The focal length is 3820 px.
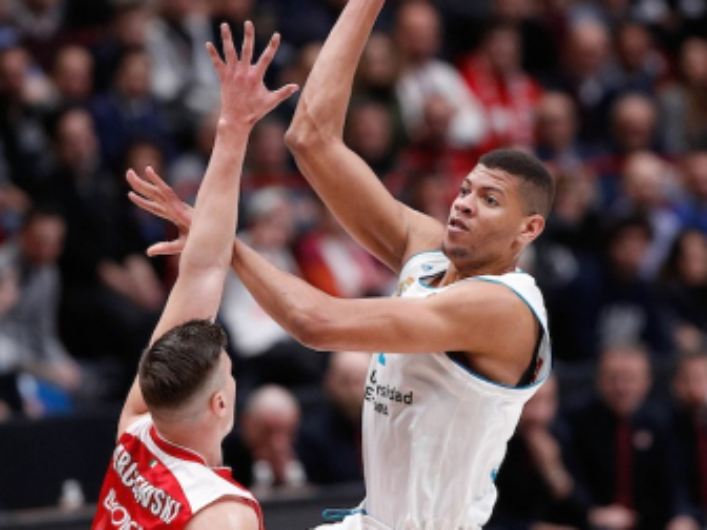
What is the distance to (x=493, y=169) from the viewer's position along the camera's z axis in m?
10.2

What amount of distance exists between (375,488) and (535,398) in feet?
22.2

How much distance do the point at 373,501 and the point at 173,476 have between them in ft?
5.96

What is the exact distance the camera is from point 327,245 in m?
20.5

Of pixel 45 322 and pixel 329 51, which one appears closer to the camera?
pixel 329 51

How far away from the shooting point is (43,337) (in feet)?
62.5

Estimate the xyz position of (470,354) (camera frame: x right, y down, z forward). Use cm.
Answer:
(31, 23, 1003)

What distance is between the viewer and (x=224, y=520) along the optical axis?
8429mm

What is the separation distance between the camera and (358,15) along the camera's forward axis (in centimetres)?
1025

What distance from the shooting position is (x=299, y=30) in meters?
23.3

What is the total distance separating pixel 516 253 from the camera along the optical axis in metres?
10.3

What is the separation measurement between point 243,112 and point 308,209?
1186cm

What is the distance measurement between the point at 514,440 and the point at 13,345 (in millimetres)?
2846

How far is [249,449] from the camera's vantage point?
54.1ft

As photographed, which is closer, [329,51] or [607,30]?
[329,51]

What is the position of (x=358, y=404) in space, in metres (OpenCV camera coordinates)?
(0.02, 0.62, 17.06)

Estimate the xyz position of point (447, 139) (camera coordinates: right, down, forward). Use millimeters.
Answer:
(553, -740, 22587)

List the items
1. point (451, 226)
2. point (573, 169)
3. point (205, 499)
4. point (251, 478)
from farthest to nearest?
point (573, 169) → point (251, 478) → point (451, 226) → point (205, 499)

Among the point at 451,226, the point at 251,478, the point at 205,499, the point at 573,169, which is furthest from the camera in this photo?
the point at 573,169

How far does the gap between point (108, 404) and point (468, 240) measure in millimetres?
8655

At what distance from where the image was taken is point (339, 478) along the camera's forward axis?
16.9 meters

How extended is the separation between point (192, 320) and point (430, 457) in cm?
141

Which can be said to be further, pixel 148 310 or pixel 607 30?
pixel 607 30
